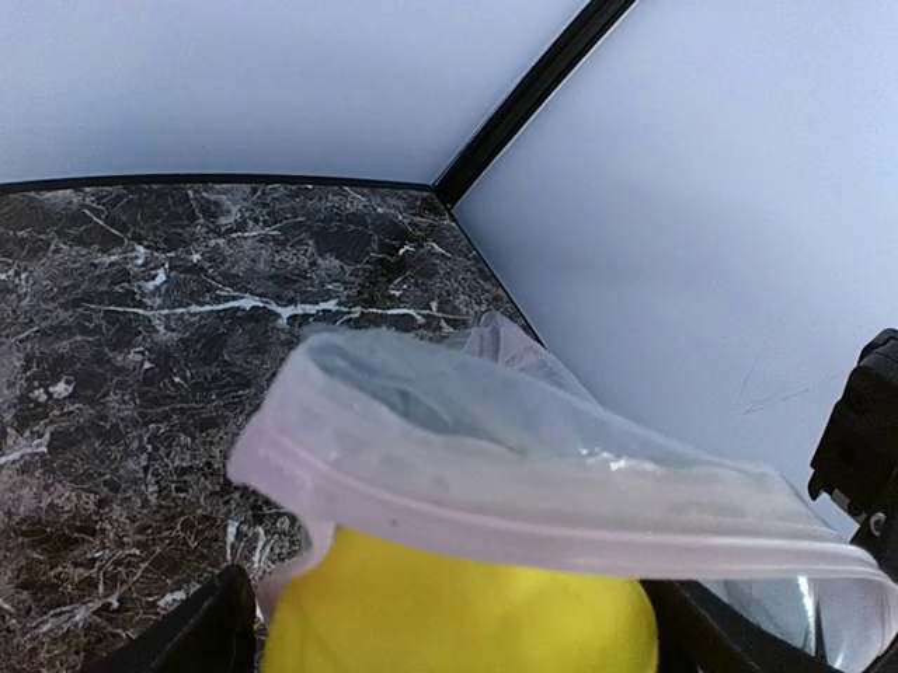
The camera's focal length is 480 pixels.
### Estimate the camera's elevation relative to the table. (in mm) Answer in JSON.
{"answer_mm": 267}

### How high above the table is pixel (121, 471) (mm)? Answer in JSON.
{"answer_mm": 0}

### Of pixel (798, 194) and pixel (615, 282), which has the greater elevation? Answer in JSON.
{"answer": "pixel (798, 194)"}

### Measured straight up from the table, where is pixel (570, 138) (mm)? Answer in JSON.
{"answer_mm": 156}

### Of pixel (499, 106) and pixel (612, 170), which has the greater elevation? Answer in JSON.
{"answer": "pixel (612, 170)"}

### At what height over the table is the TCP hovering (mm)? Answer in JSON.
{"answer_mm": 181}

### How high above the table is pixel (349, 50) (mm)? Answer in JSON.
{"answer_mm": 133}

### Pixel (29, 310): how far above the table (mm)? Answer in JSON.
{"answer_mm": 0}

